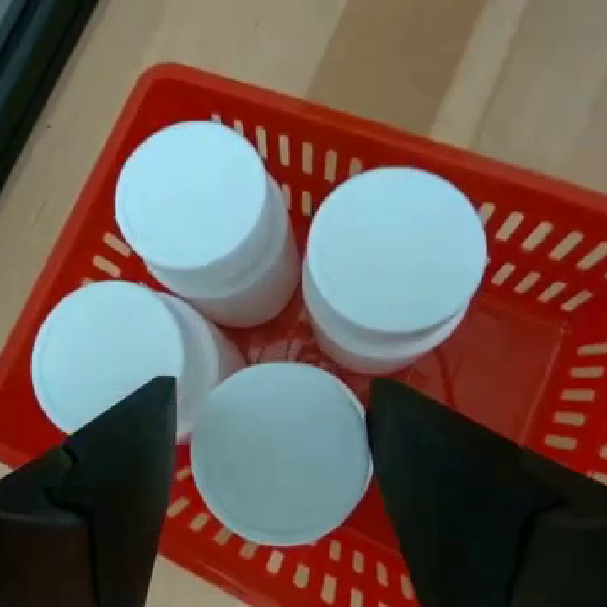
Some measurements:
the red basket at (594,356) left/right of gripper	right
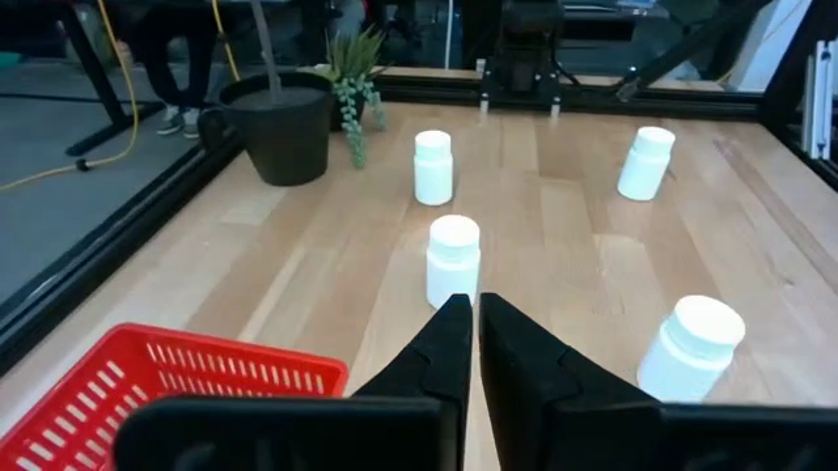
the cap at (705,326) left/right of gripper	right
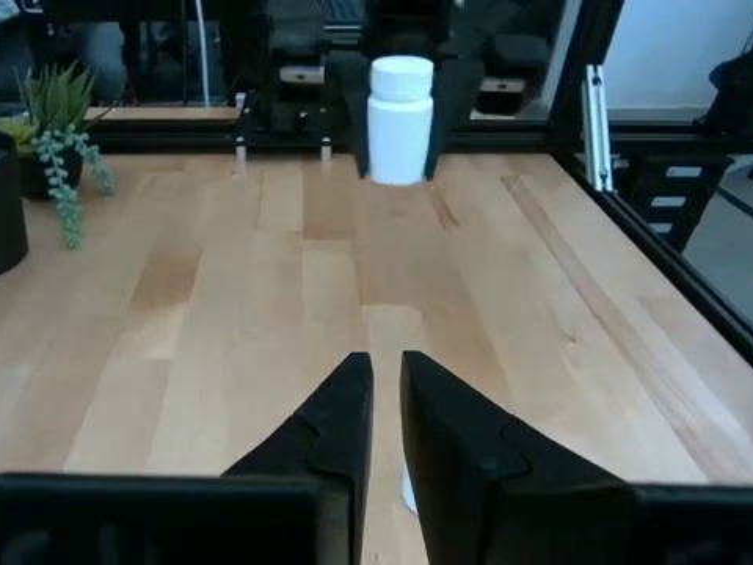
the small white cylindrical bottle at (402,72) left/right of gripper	right
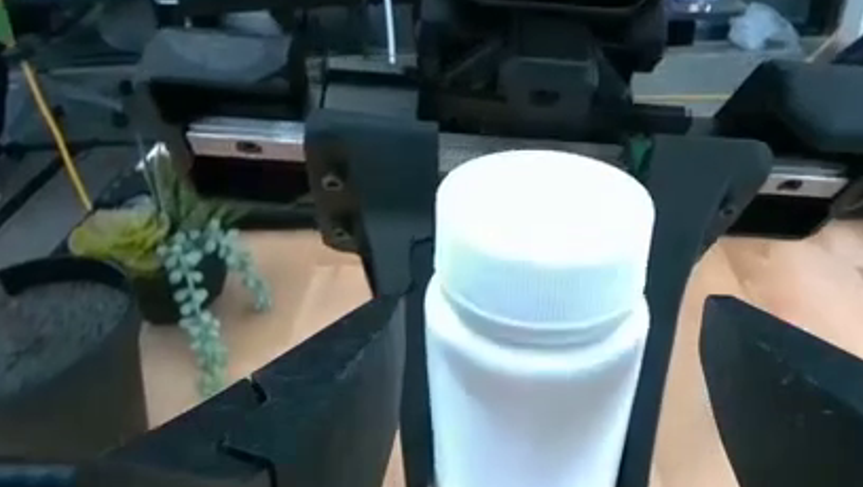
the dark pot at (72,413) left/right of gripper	left
